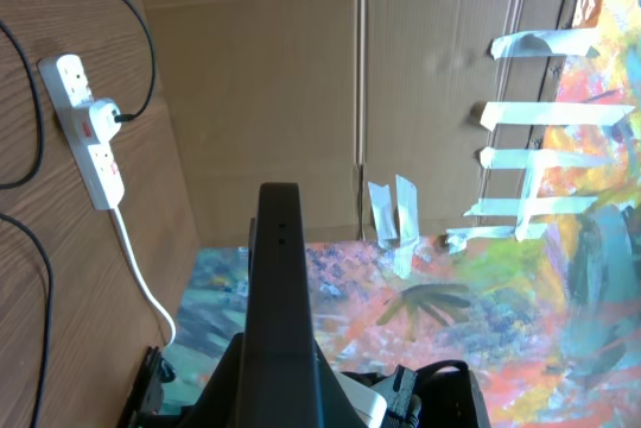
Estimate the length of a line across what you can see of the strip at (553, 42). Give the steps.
Physical size ≈ 20.6 cm
Edge pixels: (491, 45), (594, 41)
Size in the image = √((594 - 491)² + (45 - 41)²) = 103 px
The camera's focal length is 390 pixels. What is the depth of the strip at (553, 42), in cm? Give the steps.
Distance = focal length × physical size / size in the image = 390 × 20.6 / 103 = 78.0 cm
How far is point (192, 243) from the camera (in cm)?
99.8
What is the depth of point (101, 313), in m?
0.550
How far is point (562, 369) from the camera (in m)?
1.310
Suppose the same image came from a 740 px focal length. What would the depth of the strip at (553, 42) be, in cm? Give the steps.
Distance = focal length × physical size / size in the image = 740 × 20.6 / 103 = 148.0 cm
